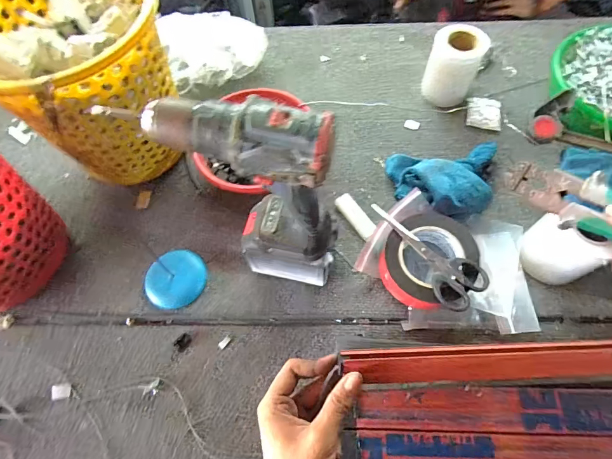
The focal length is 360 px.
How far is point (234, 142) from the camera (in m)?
0.358
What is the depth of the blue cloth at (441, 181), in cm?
54.8
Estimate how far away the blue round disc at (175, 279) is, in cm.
52.2
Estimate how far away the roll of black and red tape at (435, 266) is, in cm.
49.2
